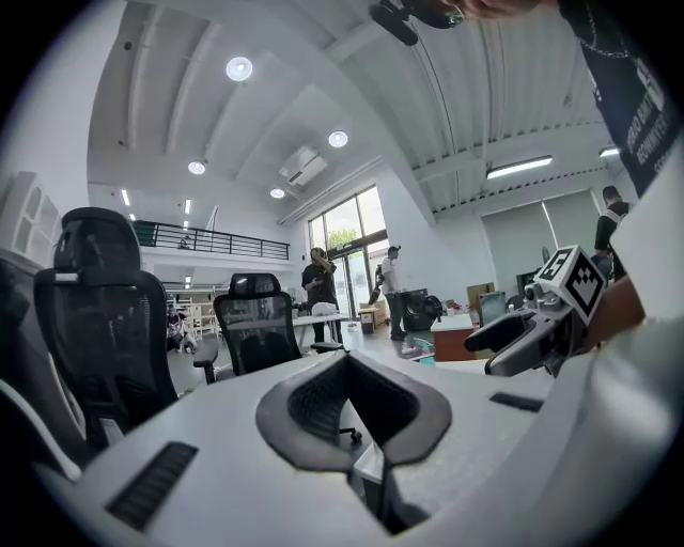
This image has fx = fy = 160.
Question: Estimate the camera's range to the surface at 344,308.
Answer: 5.52m

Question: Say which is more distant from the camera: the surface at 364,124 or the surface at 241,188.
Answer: The surface at 241,188

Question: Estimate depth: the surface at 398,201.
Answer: 4.25m

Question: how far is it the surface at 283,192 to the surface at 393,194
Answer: 3.88m

